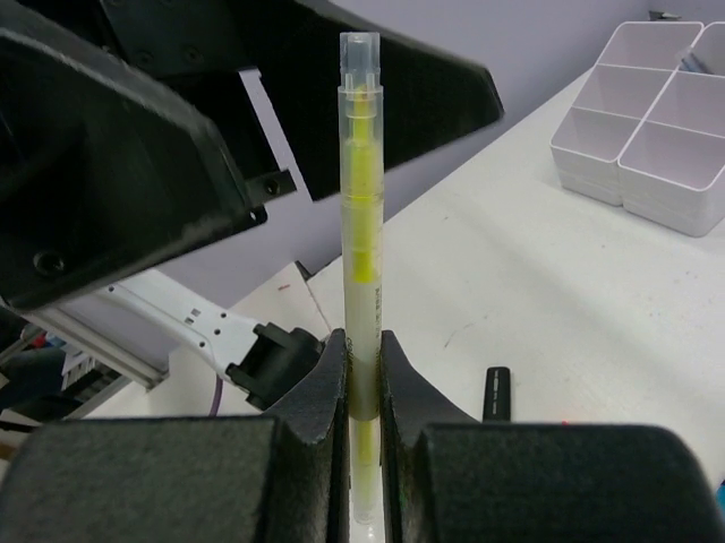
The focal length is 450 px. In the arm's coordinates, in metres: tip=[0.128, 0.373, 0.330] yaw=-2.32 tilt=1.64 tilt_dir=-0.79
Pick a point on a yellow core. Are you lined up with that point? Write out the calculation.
Yellow core: at (360, 204)
Where the gripper would land if it went straight down: below the image
Error right in the image ≈ 0.026 m
Error up in the image ≈ -0.011 m, after correcting for the viewing angle (in raw pixels, the point is above the landing spot)
Image right, in the arm's axes = (cos(yaw), sin(yaw)) = (cos(-2.32), sin(-2.32)) = (-0.681, -0.732)
Image up, in the arm's axes = (-sin(yaw), cos(yaw)) = (0.732, -0.681)
Move = error right × image right + error up × image up = 0.026 × (-0.681, -0.732) + (-0.011) × (0.732, -0.681) = (-0.026, -0.012) m
New position = tip + move = (0.128, 0.373) + (-0.026, -0.012) = (0.102, 0.361) m
Distance to move = √((-0.026)² + (-0.012)²) = 0.029 m
Lined up (within 0.02 m)? 0.029 ≥ 0.02, so no
